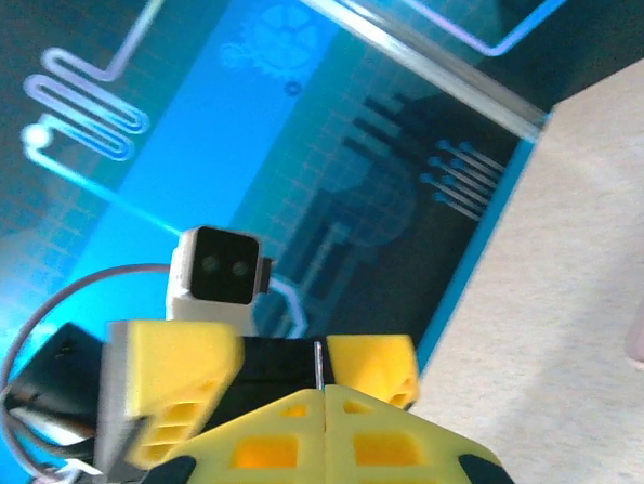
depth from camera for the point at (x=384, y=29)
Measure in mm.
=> The depth is 777 millimeters.
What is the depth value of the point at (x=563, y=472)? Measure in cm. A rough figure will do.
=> 37 centimeters from the camera.
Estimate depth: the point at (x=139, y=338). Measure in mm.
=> The point at (x=139, y=338) sits about 138 millimeters away.
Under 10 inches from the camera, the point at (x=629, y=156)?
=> No
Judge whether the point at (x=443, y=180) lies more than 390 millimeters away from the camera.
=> Yes
